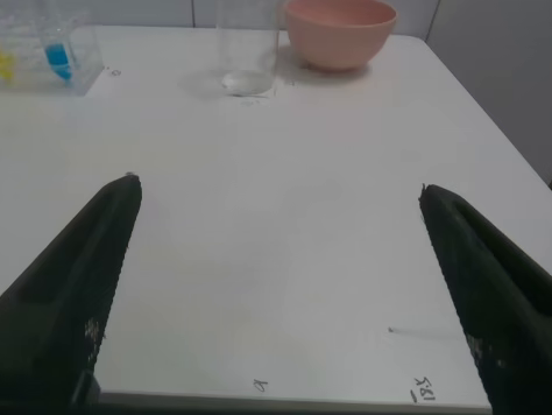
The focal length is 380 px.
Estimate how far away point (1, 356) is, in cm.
6.5
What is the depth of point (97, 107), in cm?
43.9
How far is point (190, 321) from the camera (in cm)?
24.3
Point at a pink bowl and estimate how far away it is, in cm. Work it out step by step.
Location: (325, 43)
Edge pixels: (289, 33), (389, 33)
Size in pixels = 389 - 289 = 100 px
Actual size: about 12.4 cm
Depth = focal length * actual size / size in pixels = 380 * 12.4 / 100 = 47.1 cm
